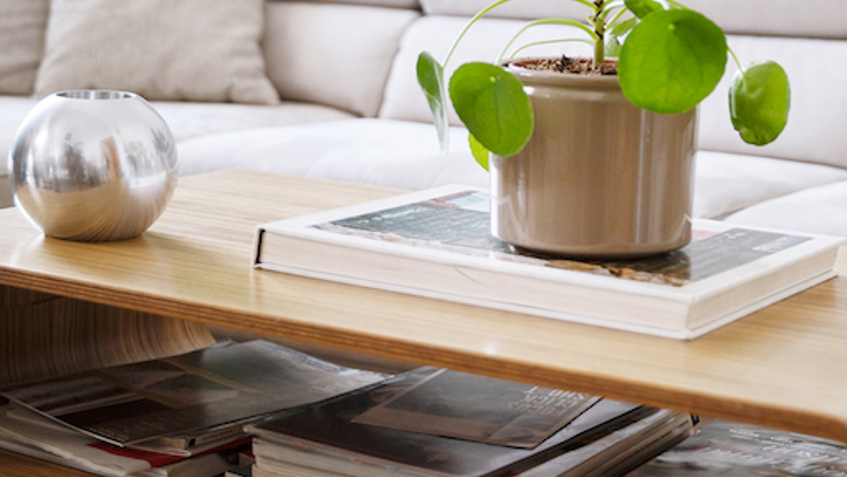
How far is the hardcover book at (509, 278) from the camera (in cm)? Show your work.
Endpoints: (272, 223), (804, 289)
Real size ≈ 36.4 cm
Apparent size = √((804 - 272)² + (289 - 223)²) = 536 px
Focal length ≈ 1530 px
Distance = focal length · real size / apparent size = 1530 · 36.4 / 536 = 103.9 cm
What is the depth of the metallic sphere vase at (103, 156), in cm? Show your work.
Endpoints: (9, 164), (177, 164)
Real size ≈ 13.0 cm
Apparent size = 177 - 9 = 168 px
Distance = focal length · real size / apparent size = 1530 · 13.0 / 168 = 118.4 cm
